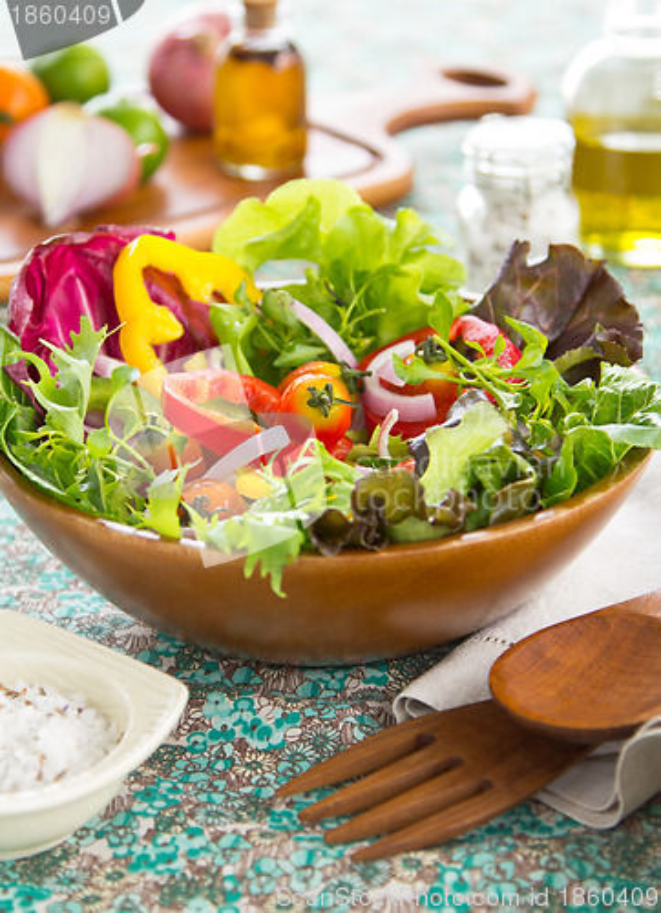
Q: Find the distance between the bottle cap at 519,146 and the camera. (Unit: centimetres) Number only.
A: 92.4
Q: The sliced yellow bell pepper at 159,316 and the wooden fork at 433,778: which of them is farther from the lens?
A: sliced yellow bell pepper
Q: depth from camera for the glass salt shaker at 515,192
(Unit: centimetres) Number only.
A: 93.1
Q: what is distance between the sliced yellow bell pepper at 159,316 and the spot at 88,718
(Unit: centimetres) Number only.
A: 19.2
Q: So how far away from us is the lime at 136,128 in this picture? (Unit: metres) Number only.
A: 1.040
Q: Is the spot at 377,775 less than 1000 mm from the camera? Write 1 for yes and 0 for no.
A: 1
